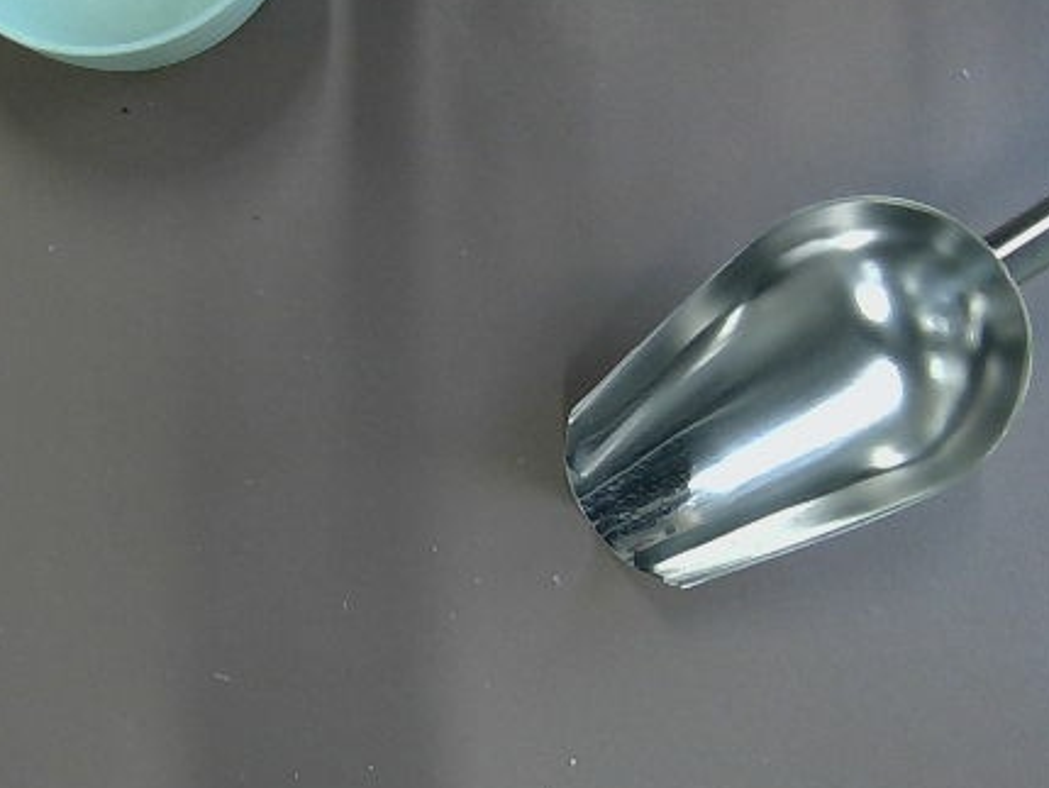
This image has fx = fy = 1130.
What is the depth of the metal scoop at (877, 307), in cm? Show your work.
True size ≈ 9.5 cm
Edges: (834, 200), (947, 483)
Apparent size = √((947 - 834)² + (483 - 200)²) = 305 px
Distance = focal length · true size / apparent size = 1130 · 9.5 / 305 = 35.2 cm
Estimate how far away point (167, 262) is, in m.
0.416
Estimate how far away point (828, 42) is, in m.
0.394
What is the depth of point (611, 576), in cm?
39.0
